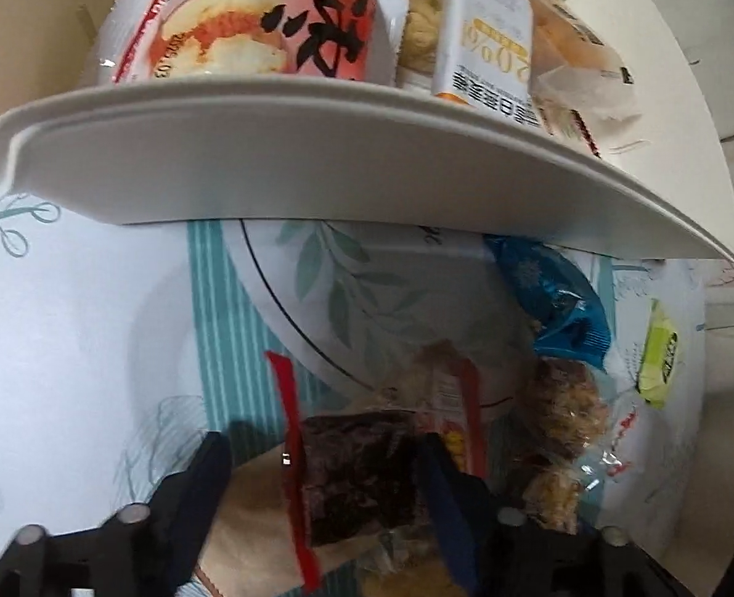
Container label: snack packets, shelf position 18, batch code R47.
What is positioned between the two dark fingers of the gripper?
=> A dark snack in a clear, red-edged packet
Checking: how far is the beige packet near column 246, row 532 from my camera right now?
=> approximately 10.0 cm
Nearer to camera: the surface at column 551, row 275, or the white bin near column 320, row 174?
=> the white bin near column 320, row 174
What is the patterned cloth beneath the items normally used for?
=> Covering and protecting a table
How much distance separates the camera from the surface at column 233, row 186?
=> approximately 8.4 cm
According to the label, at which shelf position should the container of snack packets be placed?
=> Shelf position 18
What's the distance from my viewpoint to the surface at column 339, row 277?
=> approximately 13.7 cm
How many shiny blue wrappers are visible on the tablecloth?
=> One
